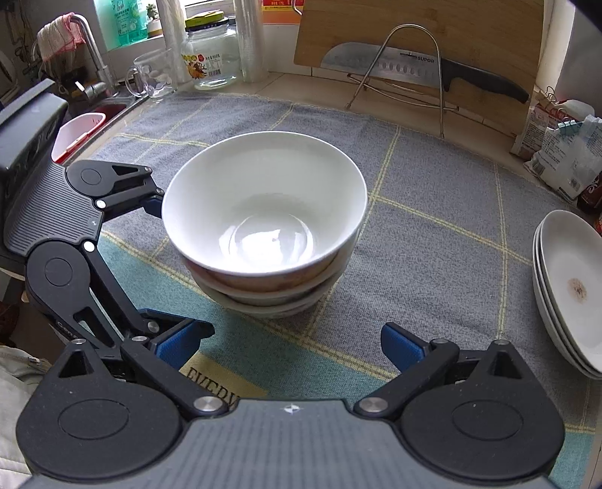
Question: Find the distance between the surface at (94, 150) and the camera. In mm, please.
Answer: 359 mm or so.

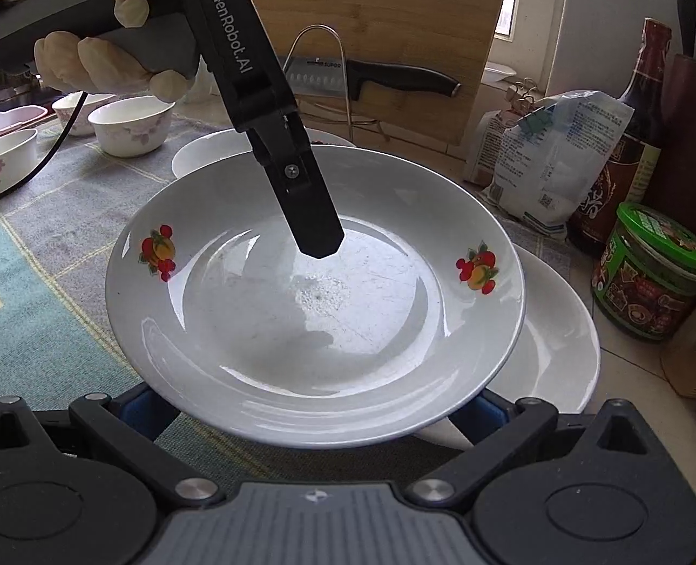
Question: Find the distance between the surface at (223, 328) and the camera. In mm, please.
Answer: 146 mm or so.

